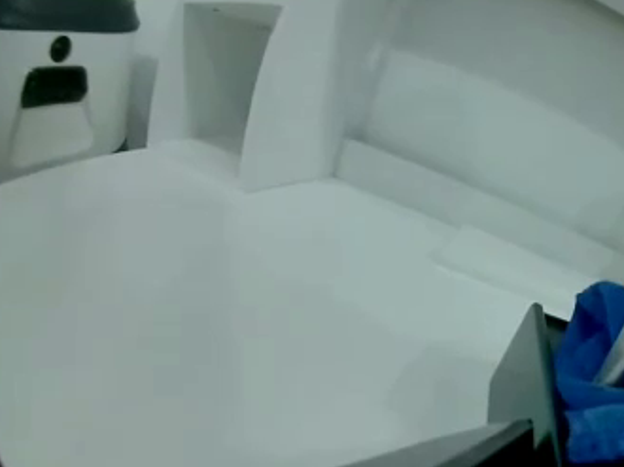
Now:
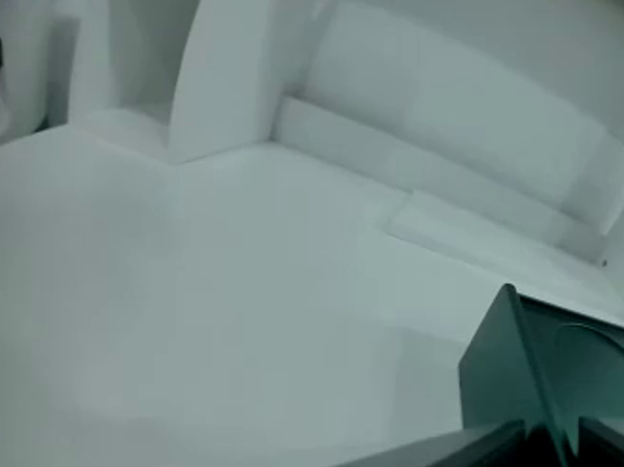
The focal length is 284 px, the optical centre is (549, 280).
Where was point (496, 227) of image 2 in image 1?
[540, 260]
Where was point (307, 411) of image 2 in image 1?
[345, 411]
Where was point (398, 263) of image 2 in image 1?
[443, 290]
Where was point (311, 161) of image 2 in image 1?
[370, 197]
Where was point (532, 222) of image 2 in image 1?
[575, 254]
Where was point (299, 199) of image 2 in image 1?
[358, 230]
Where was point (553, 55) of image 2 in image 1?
[589, 94]
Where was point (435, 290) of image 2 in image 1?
[477, 315]
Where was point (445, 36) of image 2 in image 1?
[489, 83]
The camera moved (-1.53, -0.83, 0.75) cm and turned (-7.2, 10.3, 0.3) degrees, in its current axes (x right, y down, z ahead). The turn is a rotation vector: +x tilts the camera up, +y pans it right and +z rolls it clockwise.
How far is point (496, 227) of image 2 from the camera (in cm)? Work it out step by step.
Same point in image 1: (540, 260)
Lens distortion: small
Without the rotation = (540, 260) rotated by (7.2, -10.3, -0.3) degrees = (487, 223)
Shift in x = 487 - 496 = -9 px, too small to triangulate
Depth ≈ 49.8 cm
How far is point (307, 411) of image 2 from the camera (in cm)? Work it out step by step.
Same point in image 1: (345, 411)
Lens distortion: too large to triangulate
Depth ≈ 12.0 cm
